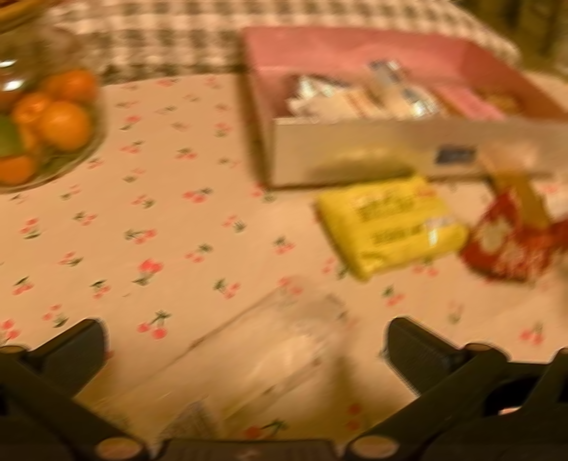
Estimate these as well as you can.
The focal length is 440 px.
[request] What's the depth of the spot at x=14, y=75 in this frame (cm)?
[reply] It's roughly 24.2 cm from the lens.
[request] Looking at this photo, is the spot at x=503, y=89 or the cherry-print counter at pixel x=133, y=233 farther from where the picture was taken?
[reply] The spot at x=503, y=89, it's more distant.
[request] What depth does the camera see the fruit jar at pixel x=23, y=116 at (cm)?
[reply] The camera is 25.7 cm from the fruit jar at pixel x=23, y=116.
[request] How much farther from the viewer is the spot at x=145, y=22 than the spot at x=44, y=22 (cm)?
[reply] It's 11.4 cm farther away.
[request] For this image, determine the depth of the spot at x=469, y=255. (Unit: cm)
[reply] Depth: 23.8 cm.
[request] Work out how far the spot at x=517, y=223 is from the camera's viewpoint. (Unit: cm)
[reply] Approximately 21.3 cm.
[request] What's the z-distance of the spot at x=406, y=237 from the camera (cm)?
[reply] 23.2 cm from the camera.
